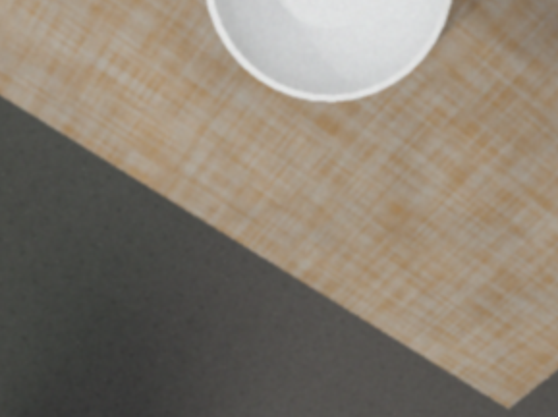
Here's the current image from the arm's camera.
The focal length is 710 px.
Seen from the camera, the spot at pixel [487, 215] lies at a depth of 42 centimetres.
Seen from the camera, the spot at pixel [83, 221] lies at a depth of 150 centimetres.
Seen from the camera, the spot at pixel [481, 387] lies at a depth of 49 centimetres.
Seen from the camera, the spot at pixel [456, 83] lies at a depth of 38 centimetres.
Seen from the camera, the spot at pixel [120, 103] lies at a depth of 40 centimetres.
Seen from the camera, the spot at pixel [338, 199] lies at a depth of 42 centimetres.
